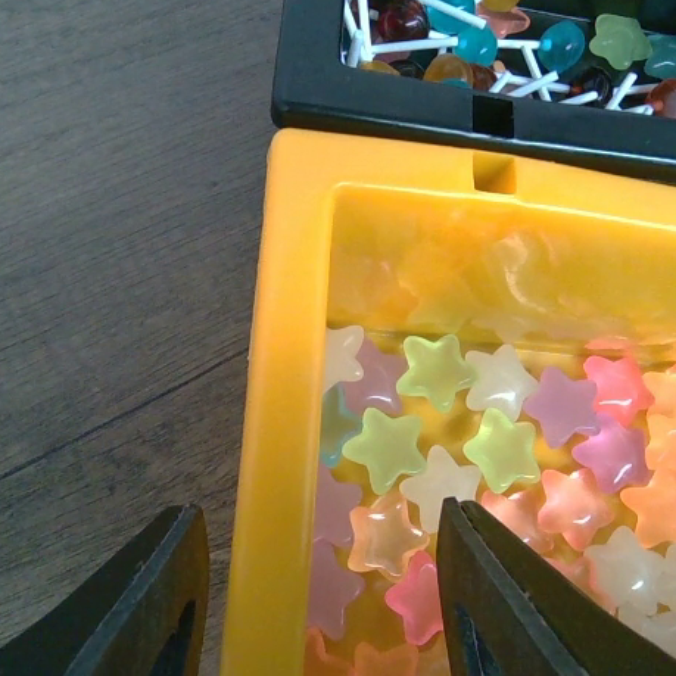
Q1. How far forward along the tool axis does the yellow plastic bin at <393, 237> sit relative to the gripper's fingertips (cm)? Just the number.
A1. 3

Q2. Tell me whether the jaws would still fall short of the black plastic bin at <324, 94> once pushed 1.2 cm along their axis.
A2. yes

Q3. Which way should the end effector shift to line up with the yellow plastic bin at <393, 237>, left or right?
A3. right

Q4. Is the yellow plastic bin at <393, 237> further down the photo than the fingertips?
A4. no

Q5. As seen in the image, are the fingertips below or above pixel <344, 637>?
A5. above

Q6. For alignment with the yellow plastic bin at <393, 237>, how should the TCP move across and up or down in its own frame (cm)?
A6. right 1 / up 4

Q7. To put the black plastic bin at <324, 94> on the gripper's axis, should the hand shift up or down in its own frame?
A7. up

